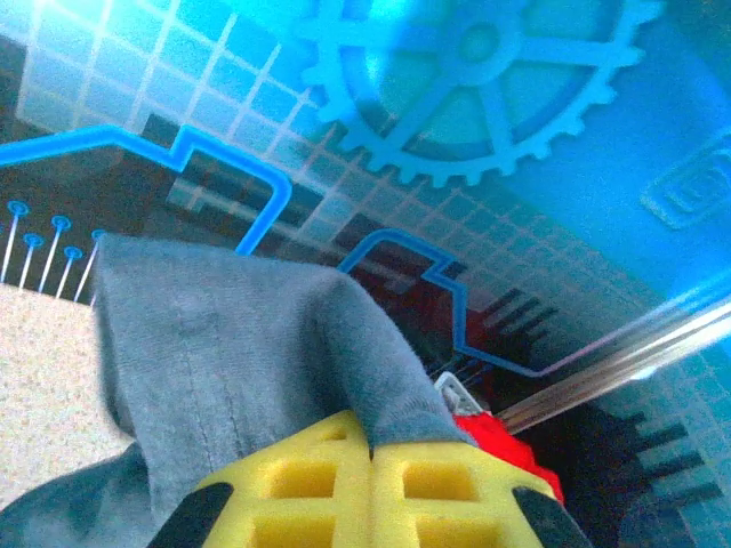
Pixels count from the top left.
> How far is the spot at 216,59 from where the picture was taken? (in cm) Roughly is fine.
35 centimeters
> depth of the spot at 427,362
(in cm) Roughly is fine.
73 centimeters
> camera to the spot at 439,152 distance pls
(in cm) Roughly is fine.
43 centimeters
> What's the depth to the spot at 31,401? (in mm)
447 millimeters
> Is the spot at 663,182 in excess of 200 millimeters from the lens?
yes
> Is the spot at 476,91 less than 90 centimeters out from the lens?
yes
